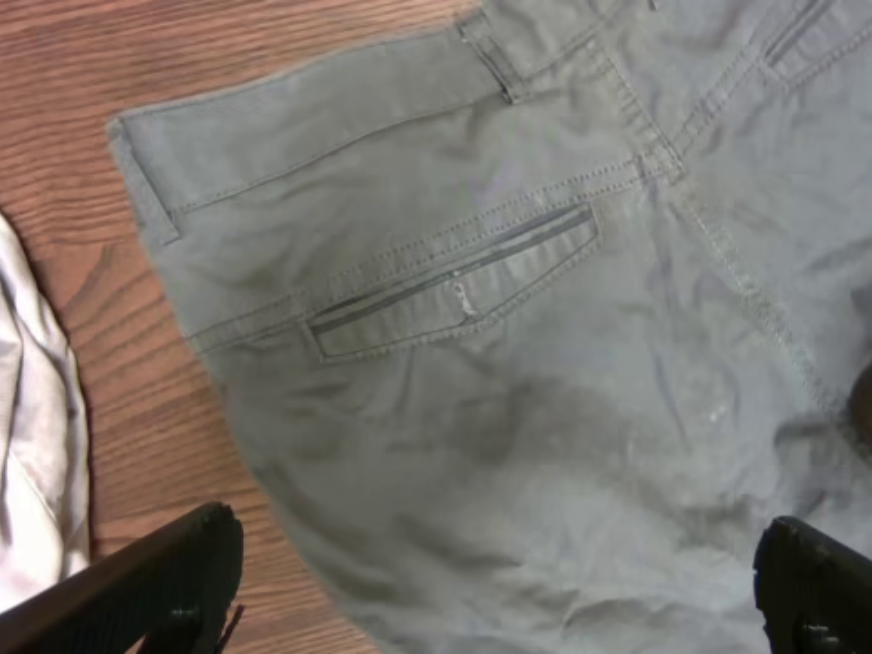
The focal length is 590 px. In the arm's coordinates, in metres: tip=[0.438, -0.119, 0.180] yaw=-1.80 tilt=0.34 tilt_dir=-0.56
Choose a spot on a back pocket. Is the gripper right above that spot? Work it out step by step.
Back pocket: pixel (451, 300)
Where the gripper would land: (457, 348)
Offset right in the picture: about -0.002 m
Offset up in the picture: about 0.022 m
Picture right, in the arm's axes = (cos(yaw), sin(yaw)) = (cos(-1.80), sin(-1.80)) = (-0.227, -0.974)
Picture up, in the arm's axes = (-sin(yaw), cos(yaw)) = (0.974, -0.227)
Move = offset right * picture right + offset up * picture up = -0.002 * (-0.227, -0.974) + 0.022 * (0.974, -0.227) = (0.022, -0.003) m
Target = tip + move = (0.438, -0.119) + (0.022, -0.003) = (0.460, -0.122) m
Length of the move = sqrt(0.022^2 + (-0.003)^2) = 0.022 m
Lined up (within 0.02 m)? 0.022 >= 0.02, so no
